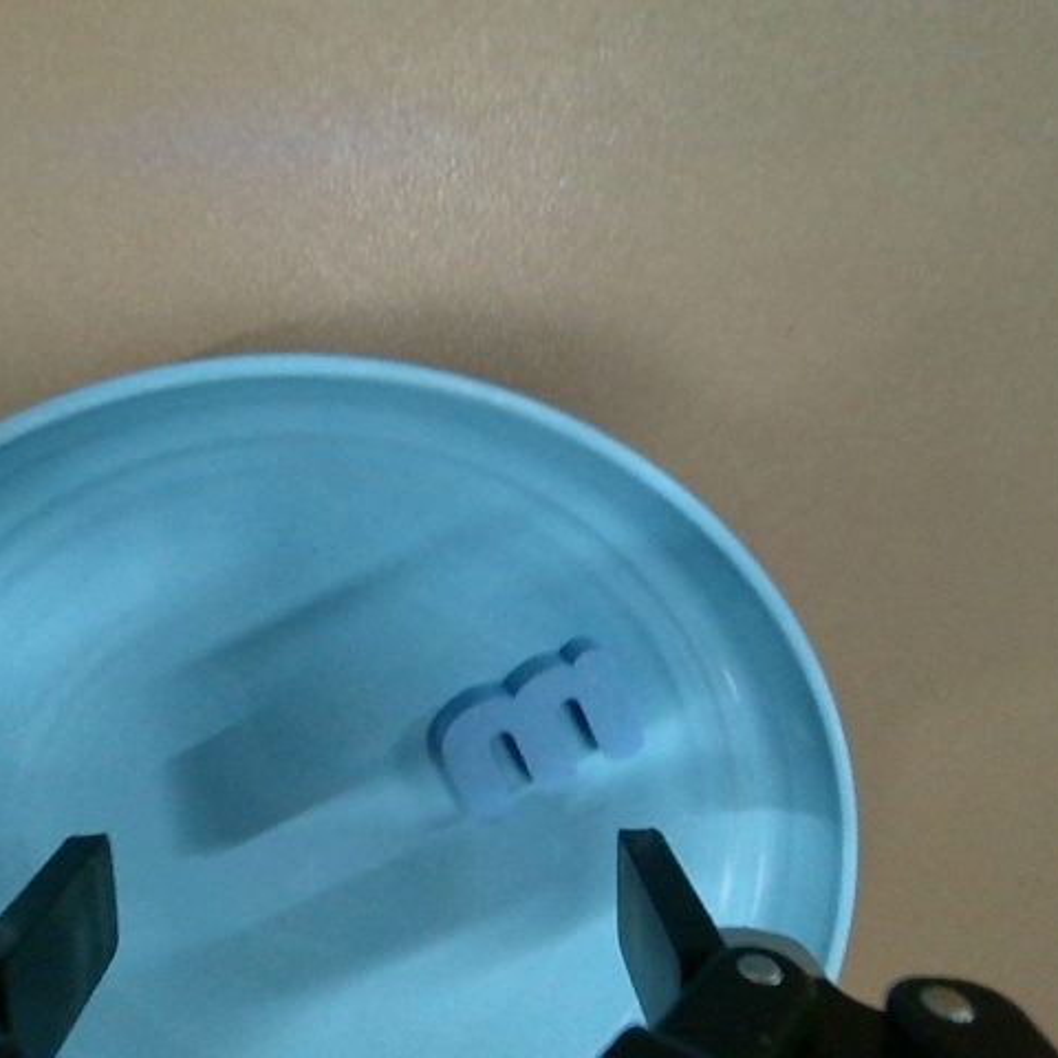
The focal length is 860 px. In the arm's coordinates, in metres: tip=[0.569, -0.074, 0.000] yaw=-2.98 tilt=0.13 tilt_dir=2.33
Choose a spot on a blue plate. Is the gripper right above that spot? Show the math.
Blue plate: pixel (177, 616)
Where the gripper would land: (366, 838)
Offset right in the picture ≈ -0.032 m
Offset up in the picture ≈ 0.047 m
Picture right, in the arm's axes = (cos(yaw), sin(yaw)) = (cos(-2.98), sin(-2.98)) = (-0.987, -0.161)
Picture up, in the arm's axes = (-sin(yaw), cos(yaw)) = (0.161, -0.987)
Move = offset right × picture right + offset up × picture up = -0.032 × (-0.987, -0.161) + 0.047 × (0.161, -0.987) = (0.039, -0.041) m
Target = tip + move = (0.569, -0.074) + (0.039, -0.041) = (0.608, -0.115) m
Distance to move = √(0.039² + (-0.041)²) = 0.057 m
Lined up (within 0.02 m)? 0.057 ≥ 0.02, so no
